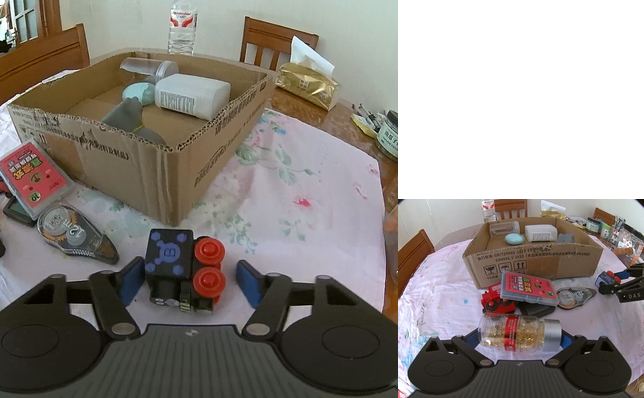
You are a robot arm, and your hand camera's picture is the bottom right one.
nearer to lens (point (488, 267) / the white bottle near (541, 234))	Point (488, 267).
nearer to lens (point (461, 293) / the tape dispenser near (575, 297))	The tape dispenser near (575, 297).
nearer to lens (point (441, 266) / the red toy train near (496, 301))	The red toy train near (496, 301).
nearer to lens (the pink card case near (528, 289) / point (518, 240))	The pink card case near (528, 289).
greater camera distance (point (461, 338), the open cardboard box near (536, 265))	The open cardboard box near (536, 265).
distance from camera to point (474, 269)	17.0 cm.
